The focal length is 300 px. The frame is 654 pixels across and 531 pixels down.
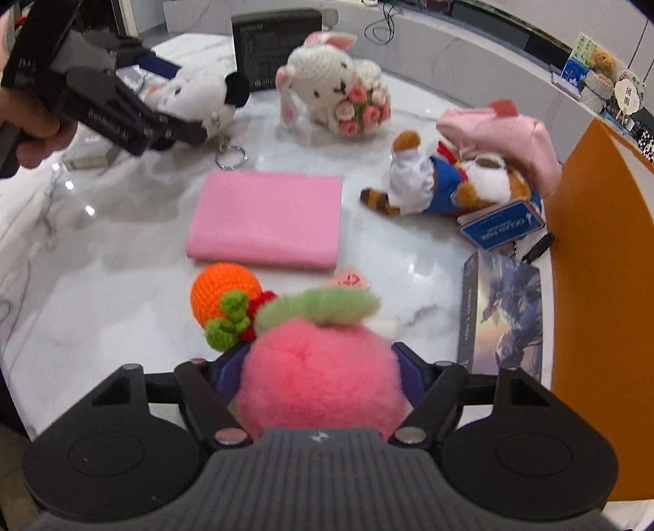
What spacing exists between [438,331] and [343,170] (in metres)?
0.158

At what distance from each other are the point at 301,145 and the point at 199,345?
0.661 feet

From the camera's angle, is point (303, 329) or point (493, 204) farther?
point (493, 204)

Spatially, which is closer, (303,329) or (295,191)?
(303,329)

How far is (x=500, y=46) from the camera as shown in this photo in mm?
936

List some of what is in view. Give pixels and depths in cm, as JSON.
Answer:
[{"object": "pink fuzzy fruit", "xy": [319, 376], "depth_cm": 9.9}]

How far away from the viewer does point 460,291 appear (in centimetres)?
20.7

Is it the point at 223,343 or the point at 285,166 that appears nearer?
the point at 223,343

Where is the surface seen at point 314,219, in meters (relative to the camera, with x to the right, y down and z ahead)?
(-0.005, -0.037, 0.203)

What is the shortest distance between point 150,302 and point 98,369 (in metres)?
0.065

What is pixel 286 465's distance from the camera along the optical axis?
0.049 meters

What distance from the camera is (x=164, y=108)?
21.2 cm

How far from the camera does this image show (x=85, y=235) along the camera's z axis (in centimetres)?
21.8

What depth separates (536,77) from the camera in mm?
812

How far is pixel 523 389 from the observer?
0.070m

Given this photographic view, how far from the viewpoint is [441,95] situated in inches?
45.06

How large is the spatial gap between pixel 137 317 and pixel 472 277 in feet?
0.767

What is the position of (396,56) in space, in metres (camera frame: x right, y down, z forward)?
(0.352, -1.020, 1.138)
